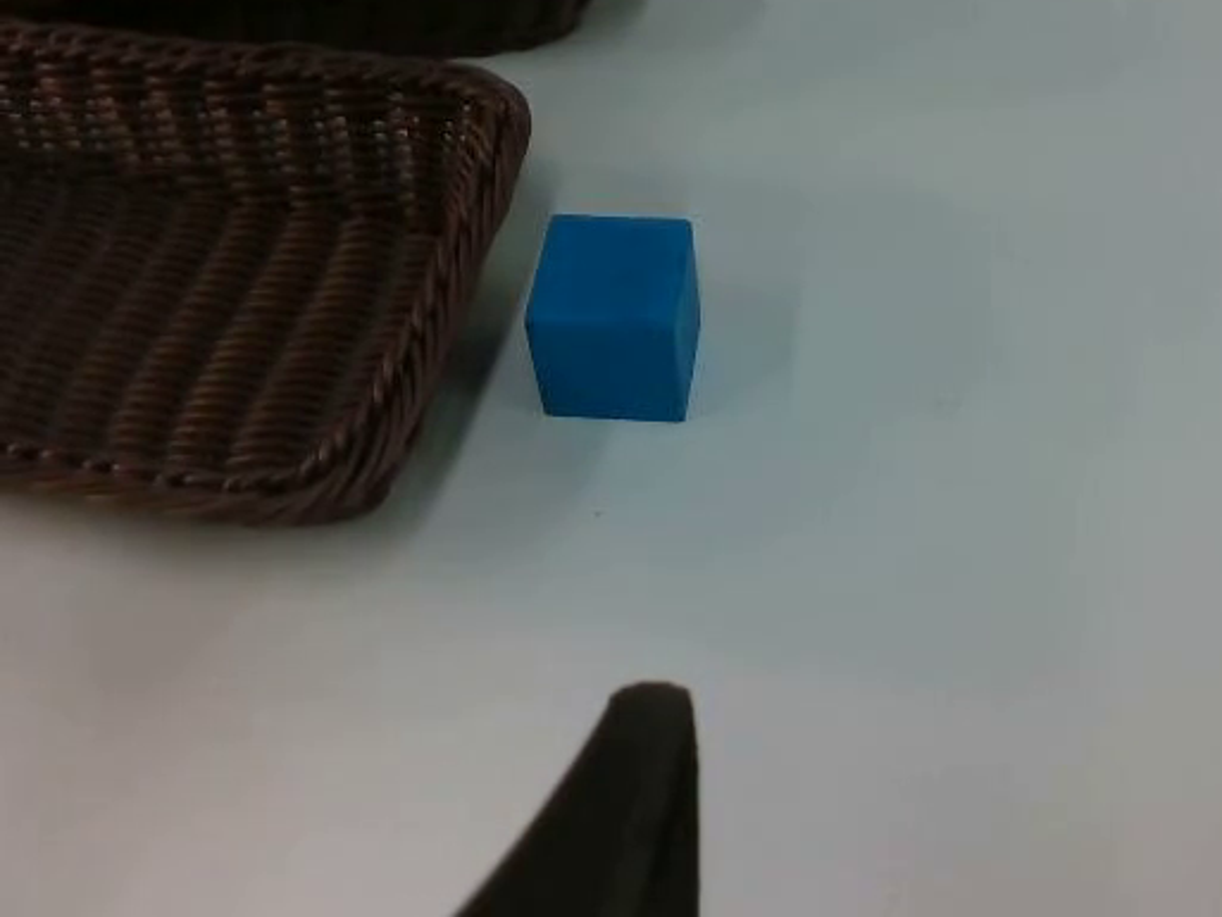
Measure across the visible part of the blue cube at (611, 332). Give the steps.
Real size ≈ 6.8 cm
Edge pixels: (609, 418), (615, 218)
Size in the image = sqrt((615 - 609)^2 + (418 - 218)^2) = 200 px
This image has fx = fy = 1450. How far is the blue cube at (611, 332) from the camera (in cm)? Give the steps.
Depth = focal length * real size / size in the image = 1450 * 6.8 / 200 = 49.3 cm
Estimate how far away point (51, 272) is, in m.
0.53
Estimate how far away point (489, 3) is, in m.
0.59
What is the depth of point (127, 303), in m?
0.52
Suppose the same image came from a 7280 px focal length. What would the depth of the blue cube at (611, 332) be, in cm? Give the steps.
Depth = focal length * real size / size in the image = 7280 * 6.8 / 200 = 247.5 cm
